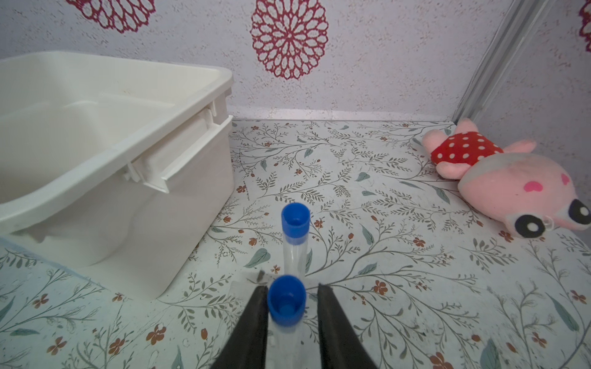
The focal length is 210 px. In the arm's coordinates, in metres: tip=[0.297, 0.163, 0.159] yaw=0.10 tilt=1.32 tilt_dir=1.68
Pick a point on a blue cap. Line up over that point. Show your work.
Blue cap: at (286, 301)
Going straight down, the gripper lands at: (291, 297)
Error right in the picture ≈ -0.001 m
Error up in the picture ≈ -0.006 m
Picture right, in the arm's axes = (cos(yaw), sin(yaw)) = (cos(0.10), sin(0.10)) = (0.995, 0.100)
Picture up, in the arm's axes = (-sin(yaw), cos(yaw)) = (-0.100, 0.995)
Move = error right × picture right + error up × picture up = -0.001 × (0.995, 0.100) + (-0.006) × (-0.100, 0.995) = (0.000, -0.006) m
Goal = tip + move = (0.297, 0.163) + (0.000, -0.006) = (0.297, 0.157) m
Distance to move = √(0.000² + (-0.006)²) = 0.006 m
Lined up to begin with (within 0.02 m)? 0.006 < 0.02, so yes
